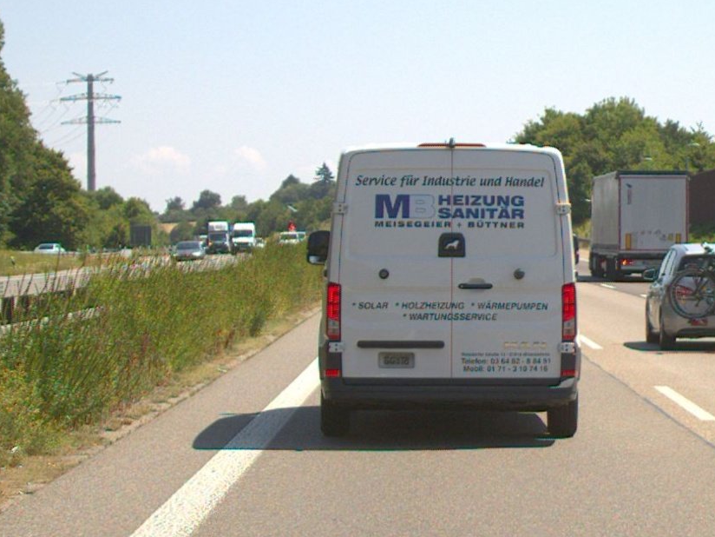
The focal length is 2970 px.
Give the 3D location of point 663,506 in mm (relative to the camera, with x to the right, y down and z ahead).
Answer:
(1792, 1381, 17353)

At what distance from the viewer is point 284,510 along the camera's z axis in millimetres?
17003

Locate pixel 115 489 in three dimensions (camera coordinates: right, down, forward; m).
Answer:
(-1.49, 1.36, 18.46)

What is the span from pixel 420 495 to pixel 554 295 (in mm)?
3591

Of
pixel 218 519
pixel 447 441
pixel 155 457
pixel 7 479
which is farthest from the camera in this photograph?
pixel 447 441

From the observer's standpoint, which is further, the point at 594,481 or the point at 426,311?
the point at 426,311

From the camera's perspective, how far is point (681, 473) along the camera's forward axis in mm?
19836

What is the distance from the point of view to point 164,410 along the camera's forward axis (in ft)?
88.4

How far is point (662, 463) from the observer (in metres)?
20.7

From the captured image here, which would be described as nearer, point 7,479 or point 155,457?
point 7,479

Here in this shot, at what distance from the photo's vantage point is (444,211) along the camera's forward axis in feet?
69.8

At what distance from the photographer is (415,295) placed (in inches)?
836

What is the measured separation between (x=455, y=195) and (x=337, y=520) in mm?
5287

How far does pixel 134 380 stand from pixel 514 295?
268 inches

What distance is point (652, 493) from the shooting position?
18.3 m

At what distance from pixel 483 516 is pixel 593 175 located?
5.06 meters

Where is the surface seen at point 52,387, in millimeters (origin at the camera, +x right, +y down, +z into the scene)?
(-2256, 879, 22086)

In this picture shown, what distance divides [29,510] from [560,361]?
517cm

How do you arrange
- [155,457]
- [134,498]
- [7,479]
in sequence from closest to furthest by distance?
[134,498]
[7,479]
[155,457]

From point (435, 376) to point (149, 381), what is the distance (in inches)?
297

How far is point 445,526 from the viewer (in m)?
16.1

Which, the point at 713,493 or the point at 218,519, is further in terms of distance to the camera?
the point at 713,493

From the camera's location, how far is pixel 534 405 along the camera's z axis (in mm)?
21138
